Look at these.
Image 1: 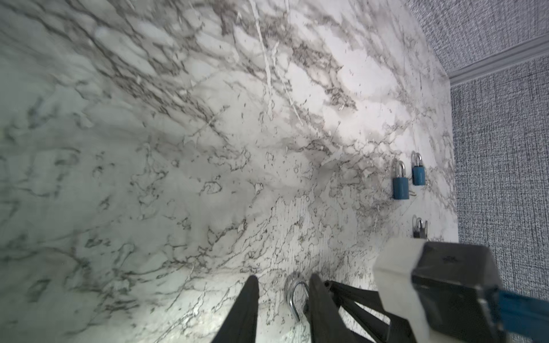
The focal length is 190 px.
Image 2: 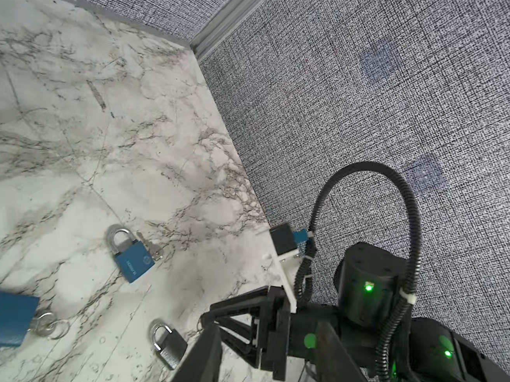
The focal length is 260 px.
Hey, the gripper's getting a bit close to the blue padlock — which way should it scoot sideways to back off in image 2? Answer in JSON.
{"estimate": "right"}

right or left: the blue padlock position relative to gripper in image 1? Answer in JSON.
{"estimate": "right"}

